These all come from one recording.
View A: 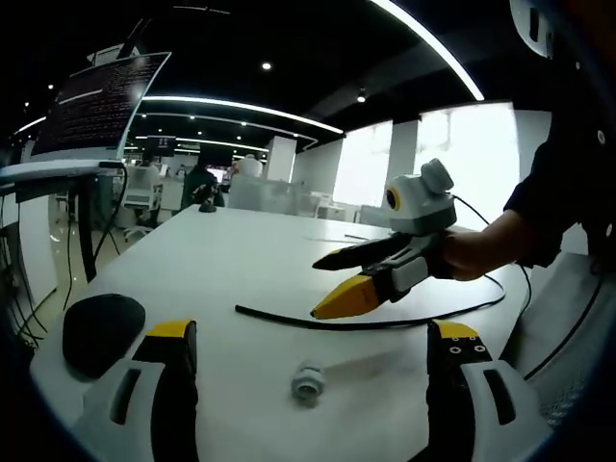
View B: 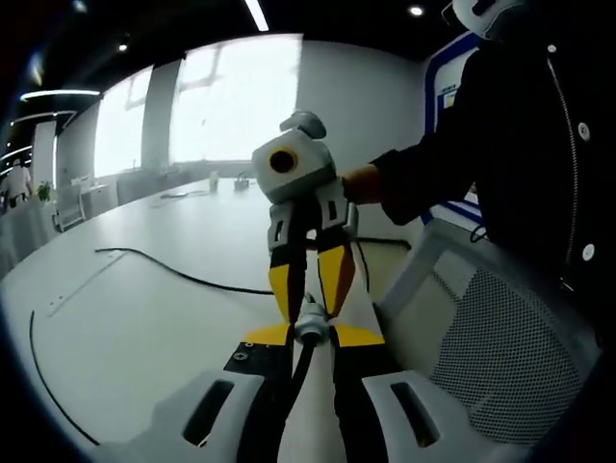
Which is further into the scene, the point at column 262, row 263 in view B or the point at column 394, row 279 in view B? the point at column 262, row 263 in view B
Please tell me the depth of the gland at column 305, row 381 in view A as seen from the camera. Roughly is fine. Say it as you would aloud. eleven centimetres
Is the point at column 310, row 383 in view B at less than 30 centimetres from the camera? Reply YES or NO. YES
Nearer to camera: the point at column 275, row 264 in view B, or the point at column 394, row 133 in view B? the point at column 275, row 264 in view B
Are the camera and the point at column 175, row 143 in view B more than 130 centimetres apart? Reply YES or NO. YES
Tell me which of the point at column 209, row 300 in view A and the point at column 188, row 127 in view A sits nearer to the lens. the point at column 209, row 300 in view A
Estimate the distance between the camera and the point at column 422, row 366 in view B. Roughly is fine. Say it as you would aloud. eighteen centimetres
